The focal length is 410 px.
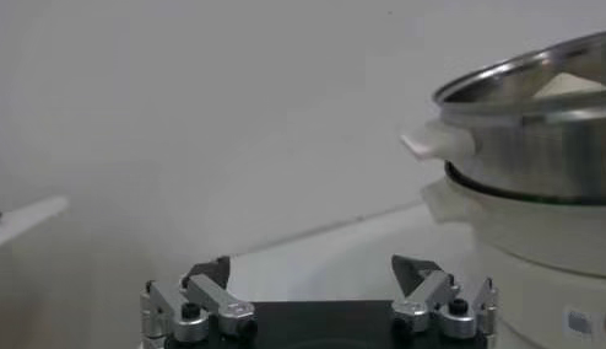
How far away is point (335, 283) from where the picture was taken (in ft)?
1.75

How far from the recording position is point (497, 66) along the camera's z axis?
0.44 meters

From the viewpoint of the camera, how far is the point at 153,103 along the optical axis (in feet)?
2.14

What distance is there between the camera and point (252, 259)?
0.68 metres

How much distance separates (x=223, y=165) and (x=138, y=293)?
29.6cm

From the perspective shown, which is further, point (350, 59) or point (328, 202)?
point (328, 202)

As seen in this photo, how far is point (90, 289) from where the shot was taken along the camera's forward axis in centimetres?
73.2

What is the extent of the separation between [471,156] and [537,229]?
2.70 inches

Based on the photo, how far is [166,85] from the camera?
0.65 m

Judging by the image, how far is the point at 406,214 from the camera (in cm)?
67.3

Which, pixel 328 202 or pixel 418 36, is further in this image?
pixel 328 202

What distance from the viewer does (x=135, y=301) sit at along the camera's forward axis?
742mm

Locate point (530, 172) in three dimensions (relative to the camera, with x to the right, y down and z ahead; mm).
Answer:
(151, -1, 274)

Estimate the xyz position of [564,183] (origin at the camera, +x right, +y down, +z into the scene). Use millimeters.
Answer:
(164, 6, 258)

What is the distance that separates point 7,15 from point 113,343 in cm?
60.1

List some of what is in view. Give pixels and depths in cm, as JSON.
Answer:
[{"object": "steamer", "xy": [582, 135], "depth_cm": 24.2}]

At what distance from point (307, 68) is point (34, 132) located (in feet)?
1.53
